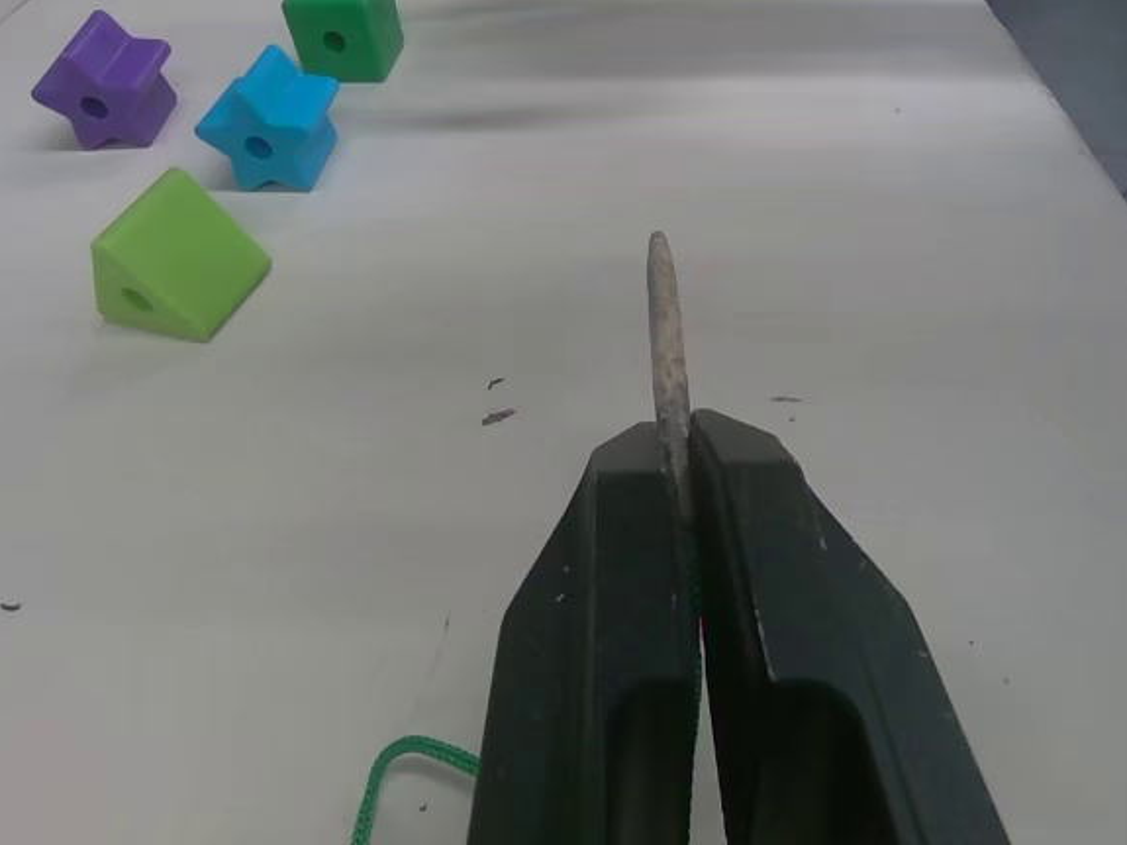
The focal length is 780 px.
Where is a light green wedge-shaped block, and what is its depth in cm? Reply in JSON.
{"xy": [175, 257], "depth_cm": 18.2}
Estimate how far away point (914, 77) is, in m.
0.256
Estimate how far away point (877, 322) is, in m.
0.182
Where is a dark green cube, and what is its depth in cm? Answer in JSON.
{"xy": [343, 22], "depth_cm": 25.1}
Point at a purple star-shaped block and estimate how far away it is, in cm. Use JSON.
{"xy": [102, 81], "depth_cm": 23.1}
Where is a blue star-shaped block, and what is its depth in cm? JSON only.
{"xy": [267, 122], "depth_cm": 20.9}
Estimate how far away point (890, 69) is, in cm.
26.0
